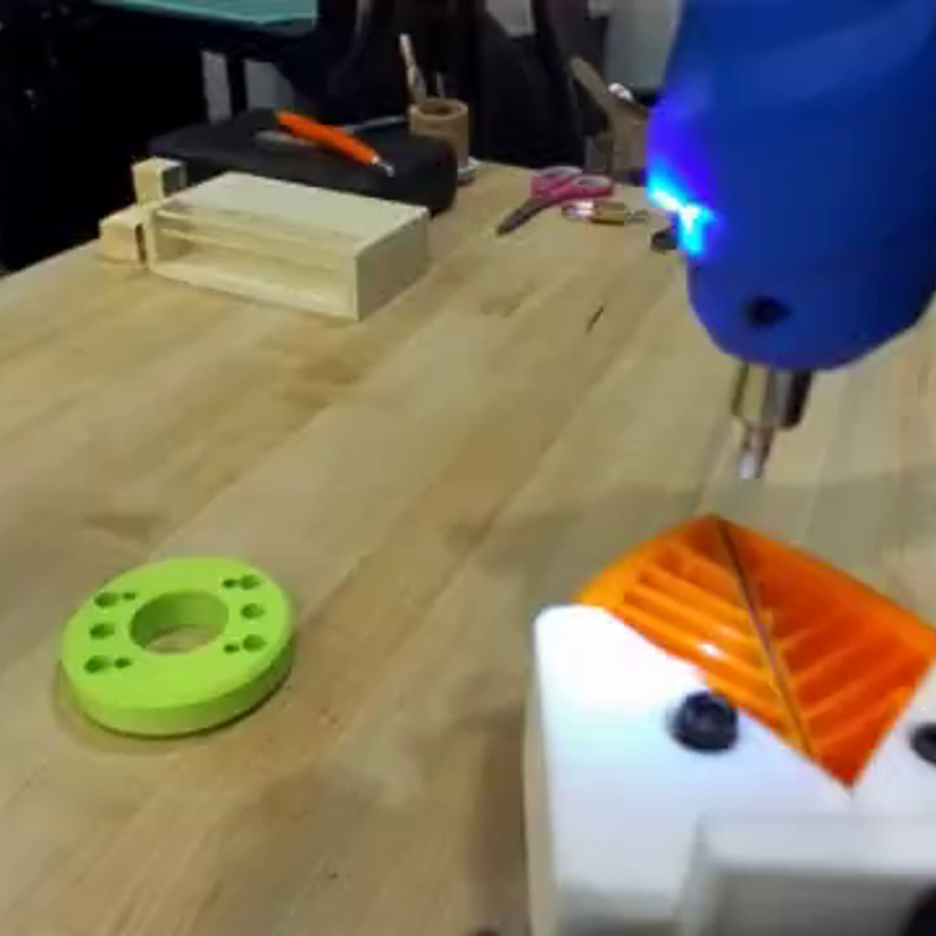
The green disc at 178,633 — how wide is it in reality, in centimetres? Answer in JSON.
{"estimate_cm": 8.6}
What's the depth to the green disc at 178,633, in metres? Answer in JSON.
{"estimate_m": 0.395}
